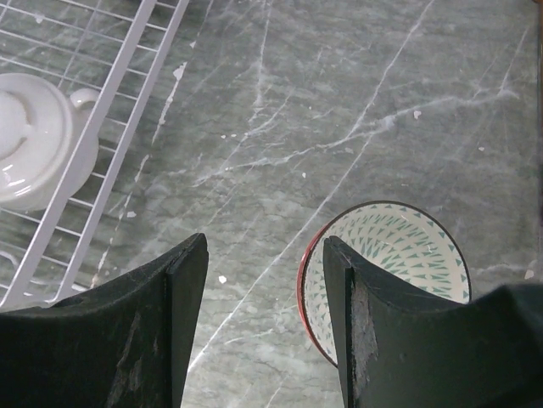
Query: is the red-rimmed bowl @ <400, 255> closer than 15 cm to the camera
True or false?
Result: false
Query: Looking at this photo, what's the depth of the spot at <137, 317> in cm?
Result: 7.7 cm from the camera.
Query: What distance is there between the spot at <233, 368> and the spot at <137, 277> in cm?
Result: Close to 24.7 cm.
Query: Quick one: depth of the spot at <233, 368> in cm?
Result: I'd estimate 30.4 cm.
